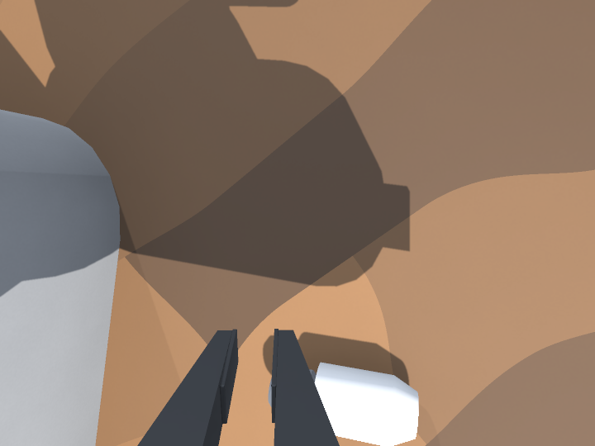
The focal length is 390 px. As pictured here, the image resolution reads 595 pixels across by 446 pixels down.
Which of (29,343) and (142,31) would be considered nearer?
(29,343)

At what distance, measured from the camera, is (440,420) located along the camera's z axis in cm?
12.2

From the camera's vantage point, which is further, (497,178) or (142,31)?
(142,31)

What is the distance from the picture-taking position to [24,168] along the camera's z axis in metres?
0.108

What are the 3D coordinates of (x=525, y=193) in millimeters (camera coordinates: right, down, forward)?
(65, -8, 111)

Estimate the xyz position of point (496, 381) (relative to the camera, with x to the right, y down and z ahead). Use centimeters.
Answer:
(6.0, 4.8, 11.7)

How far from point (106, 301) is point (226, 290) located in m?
0.046

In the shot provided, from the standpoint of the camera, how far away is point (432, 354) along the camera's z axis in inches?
4.75

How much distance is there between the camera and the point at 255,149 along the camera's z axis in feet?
0.420

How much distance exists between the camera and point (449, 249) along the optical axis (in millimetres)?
117

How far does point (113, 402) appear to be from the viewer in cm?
14.9

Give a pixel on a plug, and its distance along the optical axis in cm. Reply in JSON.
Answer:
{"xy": [367, 405], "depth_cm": 10.8}

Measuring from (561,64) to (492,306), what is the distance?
7.0 centimetres

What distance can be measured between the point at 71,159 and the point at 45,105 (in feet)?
0.113

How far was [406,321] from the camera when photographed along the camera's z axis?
122 mm

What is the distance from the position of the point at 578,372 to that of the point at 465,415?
34 mm

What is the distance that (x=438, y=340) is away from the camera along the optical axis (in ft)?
0.393
